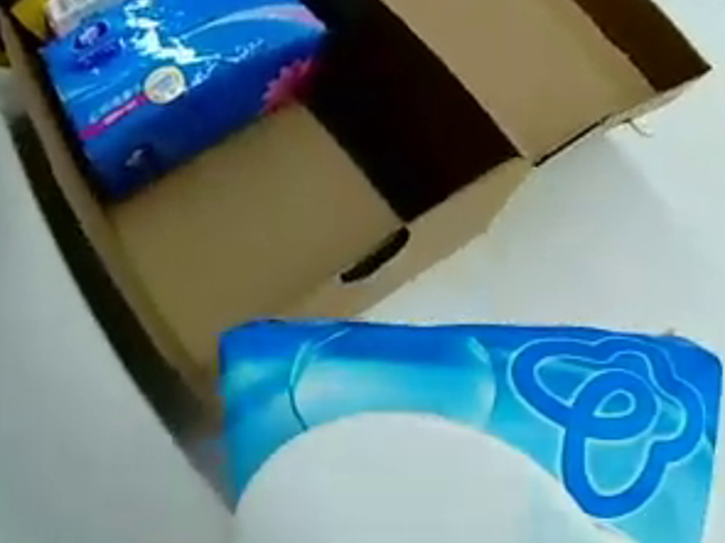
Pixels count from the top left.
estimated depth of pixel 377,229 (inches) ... 11.0
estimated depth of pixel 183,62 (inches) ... 9.1
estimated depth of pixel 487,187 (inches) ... 7.7
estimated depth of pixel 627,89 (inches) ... 10.2
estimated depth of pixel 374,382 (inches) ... 2.8
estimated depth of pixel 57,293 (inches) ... 9.7
